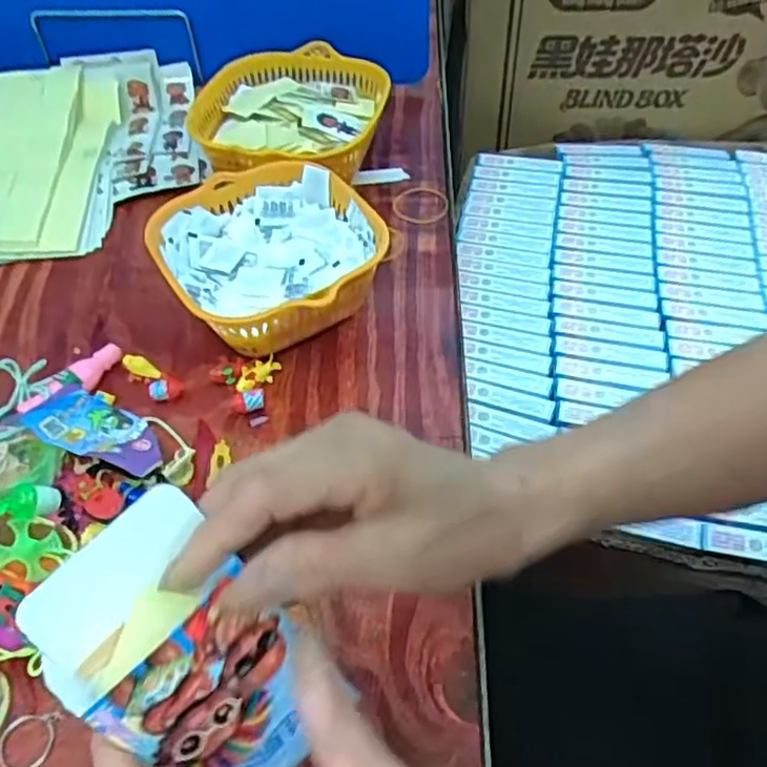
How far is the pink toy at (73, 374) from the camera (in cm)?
44.1
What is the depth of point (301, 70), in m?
0.539
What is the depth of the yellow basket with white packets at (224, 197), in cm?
47.2
